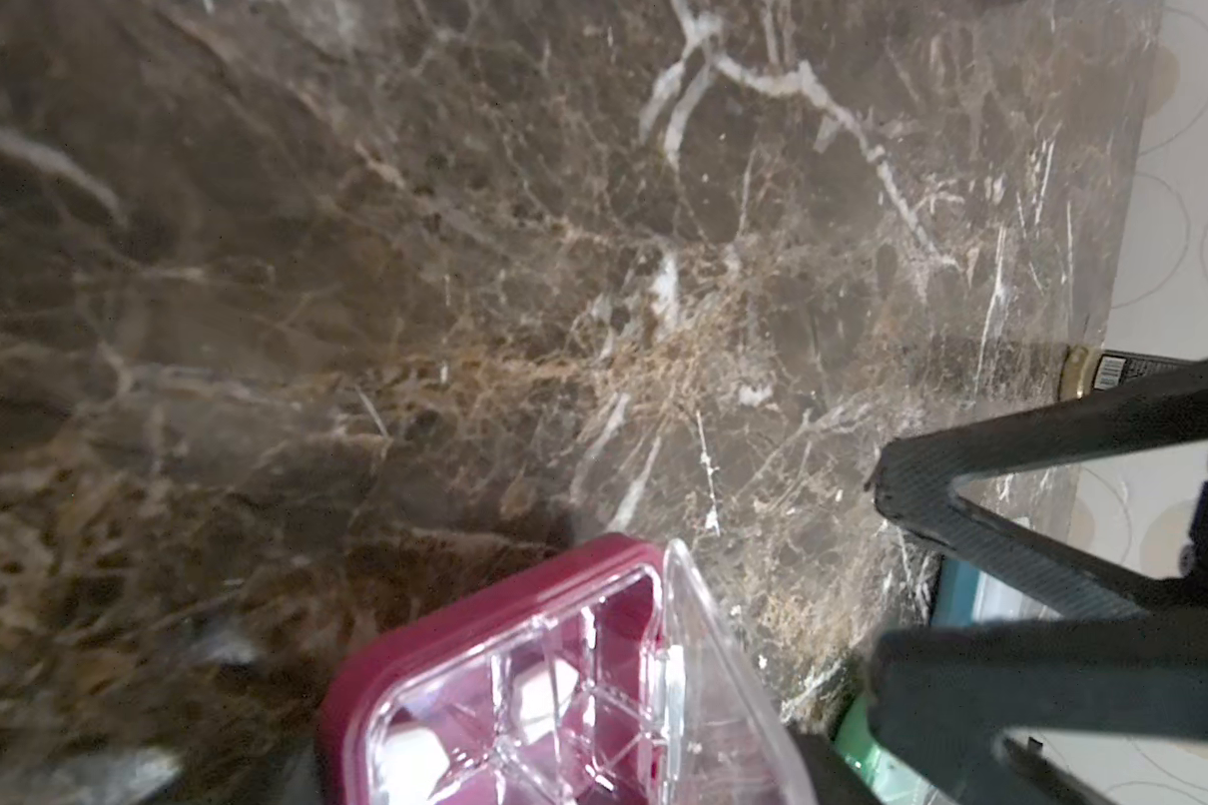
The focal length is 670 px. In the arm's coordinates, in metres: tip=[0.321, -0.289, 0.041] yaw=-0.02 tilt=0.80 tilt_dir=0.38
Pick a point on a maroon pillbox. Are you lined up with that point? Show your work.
Maroon pillbox: at (499, 761)
Spot straight below the gripper: (465, 710)
Gap right in the image ≈ 0.006 m
Gap up in the image ≈ -0.012 m
Image right, in the arm's axes = (cos(yaw), sin(yaw)) = (cos(-0.02), sin(-0.02)) = (1.000, -0.020)
Image up, in the arm's axes = (-sin(yaw), cos(yaw)) = (0.020, 1.000)
Move = gap right × image right + gap up × image up = 0.006 × (1.000, -0.020) + (-0.012) × (0.020, 1.000) = (0.006, -0.012) m
New position = tip + move = (0.321, -0.289) + (0.006, -0.012) = (0.327, -0.301) m
Length of the move = √(0.006² + (-0.012)²) = 0.013 m
Lined up (within 0.02 m)? 0.013 < 0.02, so yes
